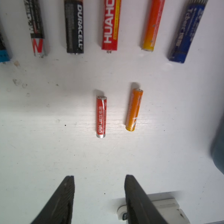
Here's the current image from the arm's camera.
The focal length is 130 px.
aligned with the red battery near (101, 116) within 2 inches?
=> Yep.
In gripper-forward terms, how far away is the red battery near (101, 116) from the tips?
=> Roughly 4.8 centimetres.
